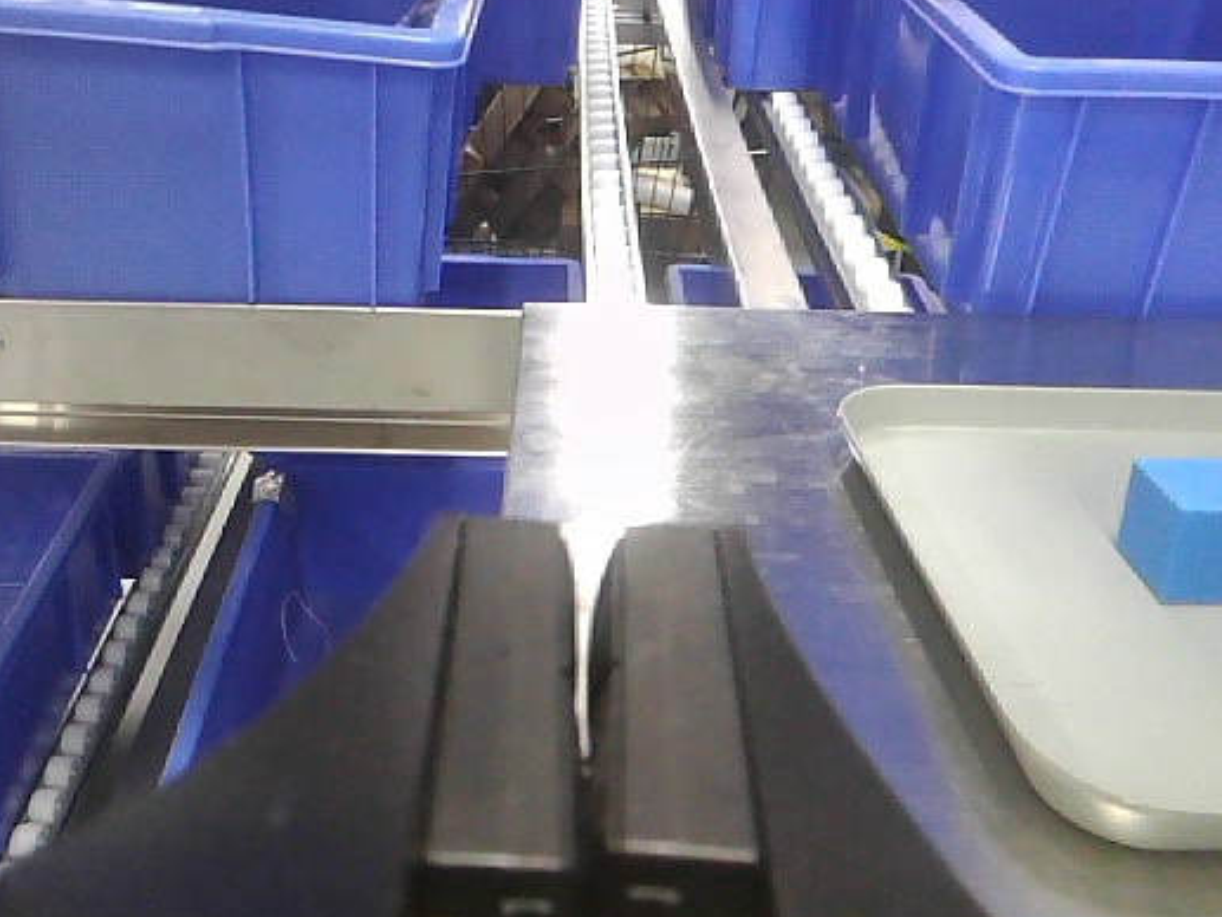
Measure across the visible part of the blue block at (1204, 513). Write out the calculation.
True size ≈ 4.7 cm
Opposite edges: (1202, 604), (1206, 460)
Size in pixels = √((1206 - 1202)² + (604 - 460)²) = 144 px
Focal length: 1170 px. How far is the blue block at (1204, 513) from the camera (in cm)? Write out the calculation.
Depth = focal length · true size / size in pixels = 1170 · 4.7 / 144 = 38.2 cm
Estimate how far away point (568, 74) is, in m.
1.08
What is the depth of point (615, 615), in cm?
10.0
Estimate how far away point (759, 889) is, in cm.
7.2
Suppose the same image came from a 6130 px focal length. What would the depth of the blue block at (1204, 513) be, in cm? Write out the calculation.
Depth = focal length · true size / size in pixels = 6130 · 4.7 / 144 = 200.1 cm
